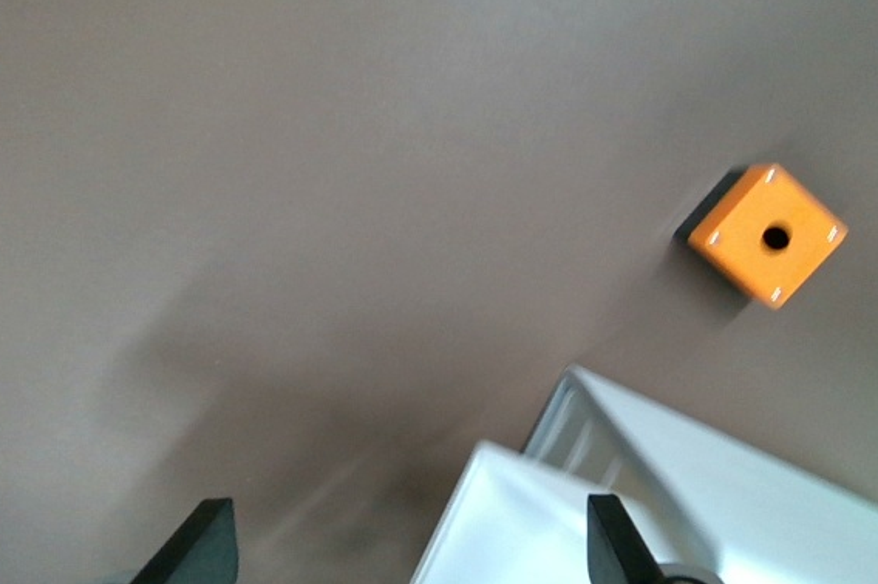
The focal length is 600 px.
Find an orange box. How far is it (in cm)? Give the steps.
Position in the image: (767, 234)
Edges: (723, 194), (811, 274)
Size in the image = √((811 − 723)² + (274 − 194)²) = 119 px
Physical size ≈ 8.6 cm
Depth = focal length × physical size / size in the image = 600 × 8.6 / 119 = 43.4 cm
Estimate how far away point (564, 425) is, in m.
0.456
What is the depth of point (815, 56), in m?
0.466
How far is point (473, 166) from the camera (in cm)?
48.1
